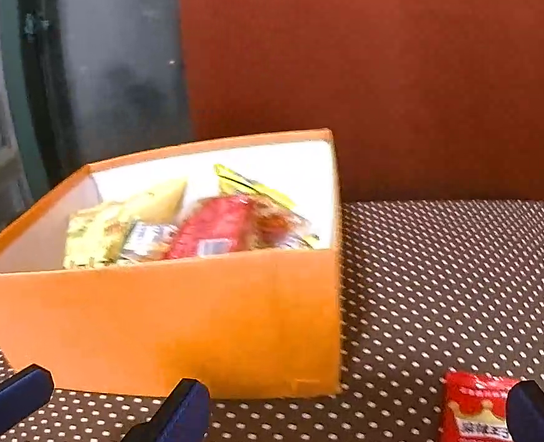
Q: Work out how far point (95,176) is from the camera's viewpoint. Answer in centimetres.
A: 43.6 centimetres
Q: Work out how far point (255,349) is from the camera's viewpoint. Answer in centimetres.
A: 21.5 centimetres
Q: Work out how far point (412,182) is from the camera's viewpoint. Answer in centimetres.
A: 46.7 centimetres
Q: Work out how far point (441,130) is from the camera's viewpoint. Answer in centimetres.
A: 42.7 centimetres
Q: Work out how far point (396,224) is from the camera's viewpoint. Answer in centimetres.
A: 42.6 centimetres
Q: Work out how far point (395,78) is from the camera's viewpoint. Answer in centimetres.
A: 40.7 centimetres
